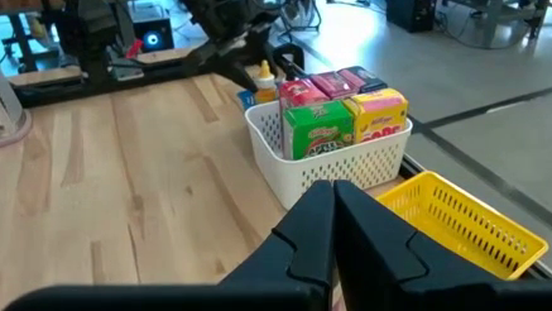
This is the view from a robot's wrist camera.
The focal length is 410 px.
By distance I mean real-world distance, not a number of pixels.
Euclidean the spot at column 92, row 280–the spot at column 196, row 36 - 122.3in
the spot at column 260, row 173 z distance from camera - 23.3in
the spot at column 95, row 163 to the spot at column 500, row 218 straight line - 21.5in
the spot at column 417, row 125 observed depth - 88.1in
